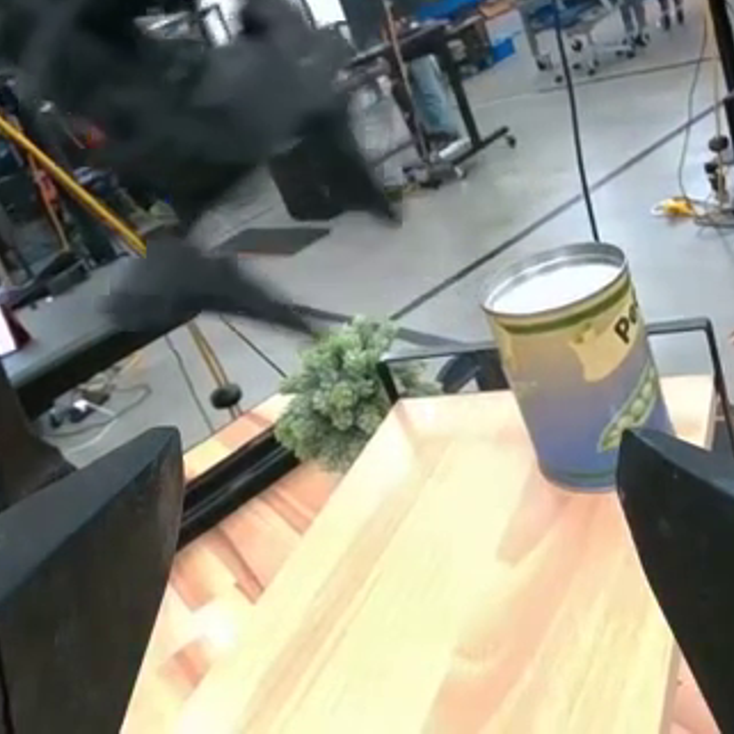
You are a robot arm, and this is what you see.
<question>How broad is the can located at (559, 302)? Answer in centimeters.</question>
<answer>Roughly 6.1 centimetres</answer>
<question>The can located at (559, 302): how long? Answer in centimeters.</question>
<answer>Roughly 11.3 centimetres</answer>
